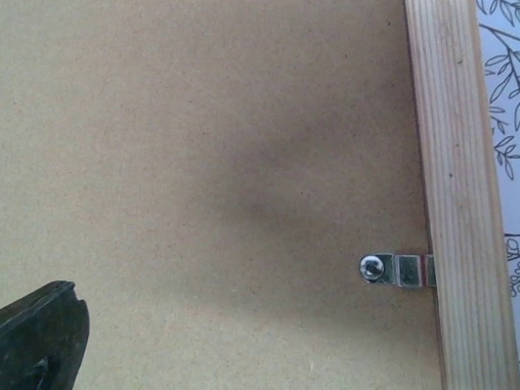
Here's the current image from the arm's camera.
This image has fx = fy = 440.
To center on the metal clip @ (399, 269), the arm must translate right.
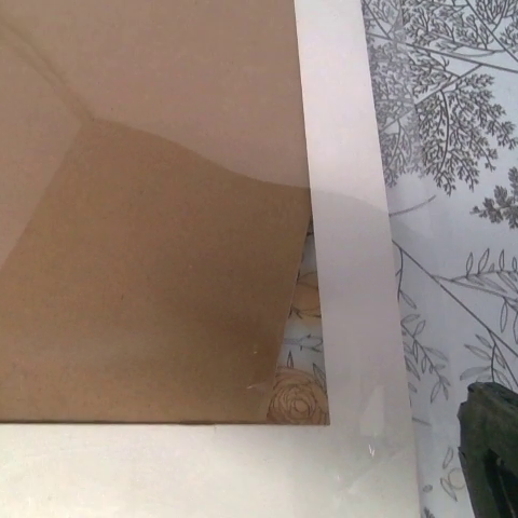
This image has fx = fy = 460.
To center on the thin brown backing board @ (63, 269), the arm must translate left.
